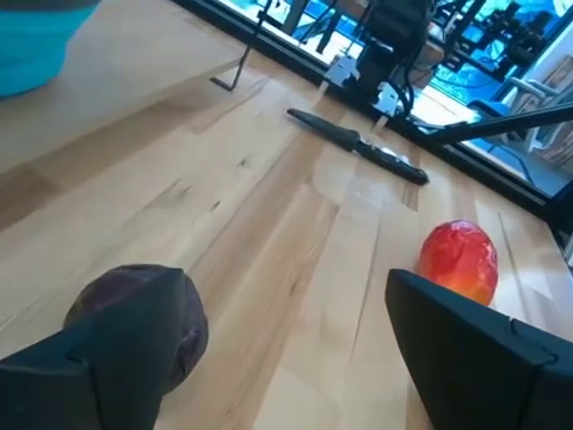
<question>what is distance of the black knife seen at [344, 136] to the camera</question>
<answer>49.2 centimeters</answer>
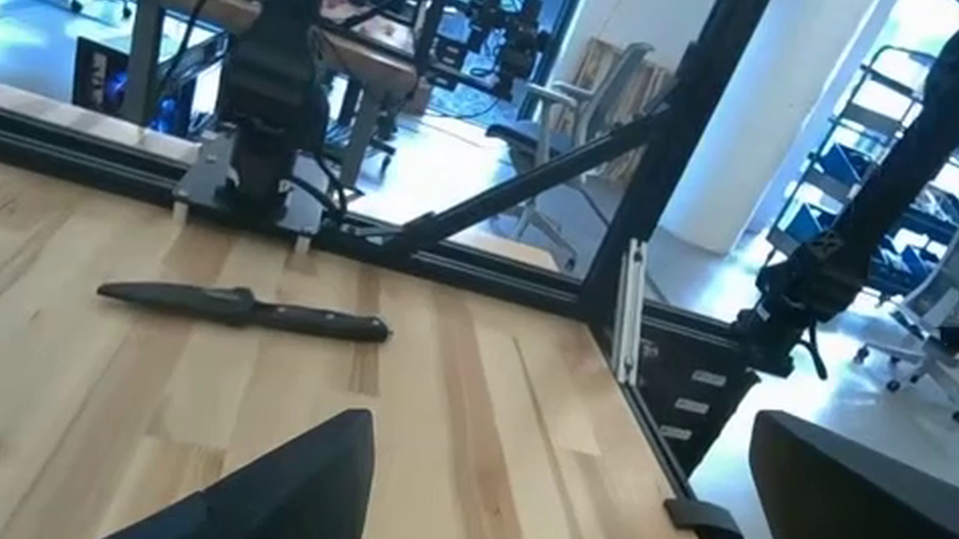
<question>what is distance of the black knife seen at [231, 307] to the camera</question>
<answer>47.0 centimeters</answer>
